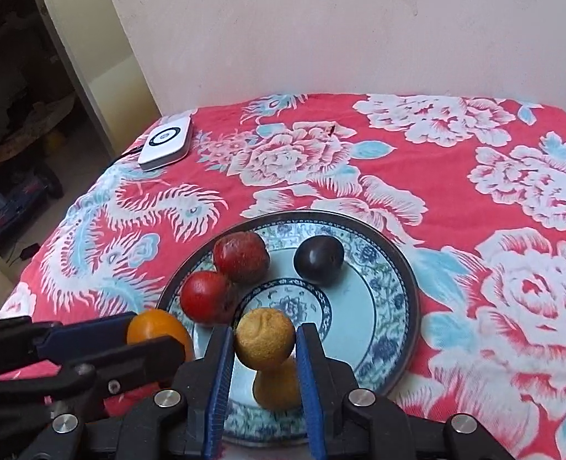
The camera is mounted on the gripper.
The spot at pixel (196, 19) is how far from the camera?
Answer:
Close to 35.4 cm.
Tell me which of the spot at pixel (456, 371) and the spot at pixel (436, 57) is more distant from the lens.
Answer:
The spot at pixel (436, 57).
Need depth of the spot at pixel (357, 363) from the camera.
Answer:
It's 15.1 cm away.
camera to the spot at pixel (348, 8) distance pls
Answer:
Close to 30.5 cm.
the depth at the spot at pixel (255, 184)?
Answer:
It's roughly 28.9 cm from the lens.
